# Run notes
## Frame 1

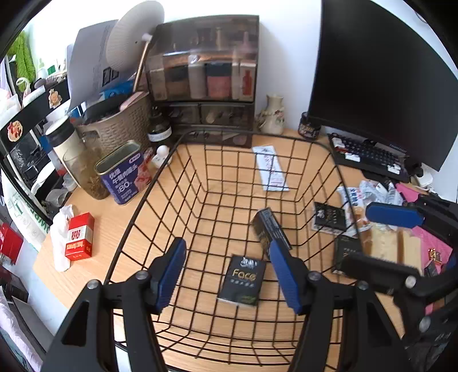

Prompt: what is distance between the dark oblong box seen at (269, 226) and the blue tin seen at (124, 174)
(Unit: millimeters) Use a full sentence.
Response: The Euclidean distance from the dark oblong box seen at (269, 226) to the blue tin seen at (124, 174) measures 252 mm.

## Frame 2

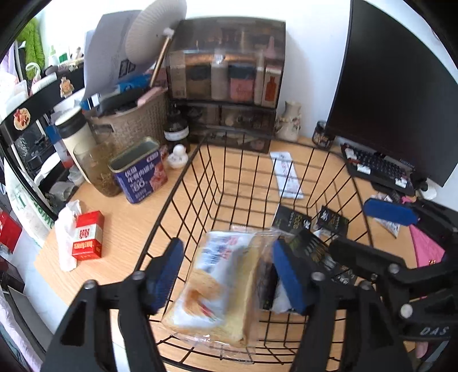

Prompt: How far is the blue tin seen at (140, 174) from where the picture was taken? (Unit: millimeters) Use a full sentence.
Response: Measured from the camera, the blue tin seen at (140, 174) is 270 mm away.

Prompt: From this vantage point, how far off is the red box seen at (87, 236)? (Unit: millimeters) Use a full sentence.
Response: The camera's distance to the red box seen at (87, 236) comes out to 223 mm.

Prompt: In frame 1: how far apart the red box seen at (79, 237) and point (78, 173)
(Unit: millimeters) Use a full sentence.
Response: Going straight from the red box seen at (79, 237) to point (78, 173) covers 126 mm.

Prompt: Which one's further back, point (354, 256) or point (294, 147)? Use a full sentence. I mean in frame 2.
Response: Between point (354, 256) and point (294, 147), the more distant from the lens is point (294, 147).

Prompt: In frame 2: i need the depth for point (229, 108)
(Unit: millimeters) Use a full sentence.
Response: Looking through the camera, point (229, 108) is about 342 mm away.

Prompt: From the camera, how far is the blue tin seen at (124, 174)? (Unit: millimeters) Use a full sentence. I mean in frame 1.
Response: The camera is separated from the blue tin seen at (124, 174) by 273 mm.

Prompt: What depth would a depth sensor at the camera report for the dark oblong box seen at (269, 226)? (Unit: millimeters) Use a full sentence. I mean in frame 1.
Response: The range from the camera to the dark oblong box seen at (269, 226) is 209 mm.

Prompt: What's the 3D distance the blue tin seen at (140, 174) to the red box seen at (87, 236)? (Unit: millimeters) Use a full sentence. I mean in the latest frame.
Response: The real-world distance between the blue tin seen at (140, 174) and the red box seen at (87, 236) is approximately 146 mm.

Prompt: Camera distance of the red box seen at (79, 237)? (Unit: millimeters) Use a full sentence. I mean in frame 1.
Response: The red box seen at (79, 237) is at a depth of 223 mm.

